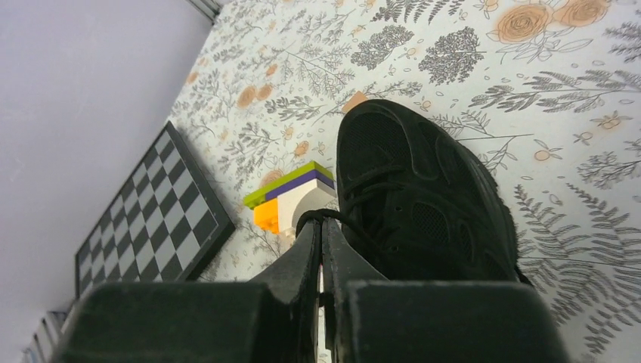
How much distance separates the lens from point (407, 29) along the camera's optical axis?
1.151 feet

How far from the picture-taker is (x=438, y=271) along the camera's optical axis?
158mm

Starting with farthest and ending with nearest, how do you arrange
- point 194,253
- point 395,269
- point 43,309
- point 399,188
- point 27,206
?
1. point 43,309
2. point 27,206
3. point 194,253
4. point 399,188
5. point 395,269

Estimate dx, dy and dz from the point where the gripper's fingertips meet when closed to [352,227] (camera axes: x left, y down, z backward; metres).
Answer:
(-0.017, 0.005, -0.030)

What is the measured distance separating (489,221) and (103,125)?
71.1 cm

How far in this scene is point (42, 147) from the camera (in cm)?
57.9

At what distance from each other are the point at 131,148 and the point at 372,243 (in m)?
0.678

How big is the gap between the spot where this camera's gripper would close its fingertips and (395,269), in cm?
4.4

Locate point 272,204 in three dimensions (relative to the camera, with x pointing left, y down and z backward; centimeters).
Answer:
(5.0, 1.9, -32.3)

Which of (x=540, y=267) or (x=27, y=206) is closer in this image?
(x=540, y=267)

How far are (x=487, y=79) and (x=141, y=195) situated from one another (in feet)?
1.687

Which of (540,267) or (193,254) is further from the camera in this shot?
(193,254)

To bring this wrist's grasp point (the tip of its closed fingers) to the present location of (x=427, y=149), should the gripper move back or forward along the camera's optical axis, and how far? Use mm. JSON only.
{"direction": "forward", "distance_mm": 67}

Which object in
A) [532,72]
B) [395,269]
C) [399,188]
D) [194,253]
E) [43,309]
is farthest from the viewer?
[43,309]

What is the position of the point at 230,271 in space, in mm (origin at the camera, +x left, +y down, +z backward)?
(105, 98, -368)

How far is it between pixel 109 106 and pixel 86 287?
1.135 feet

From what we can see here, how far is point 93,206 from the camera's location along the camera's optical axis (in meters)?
0.651

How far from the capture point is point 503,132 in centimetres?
25.0

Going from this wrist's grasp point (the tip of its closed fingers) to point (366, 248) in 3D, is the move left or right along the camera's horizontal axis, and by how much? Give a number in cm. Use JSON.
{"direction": "right", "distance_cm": 2.3}

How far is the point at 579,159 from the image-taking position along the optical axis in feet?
0.701

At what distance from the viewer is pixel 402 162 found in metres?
0.208

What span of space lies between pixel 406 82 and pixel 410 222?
0.642 feet

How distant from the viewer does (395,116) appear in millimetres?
239

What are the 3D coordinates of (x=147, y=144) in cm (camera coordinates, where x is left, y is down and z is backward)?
(38.1, -8.8, -70.4)

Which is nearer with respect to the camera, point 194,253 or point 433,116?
point 433,116

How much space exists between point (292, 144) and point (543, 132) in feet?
0.821

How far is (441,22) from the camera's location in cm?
32.7
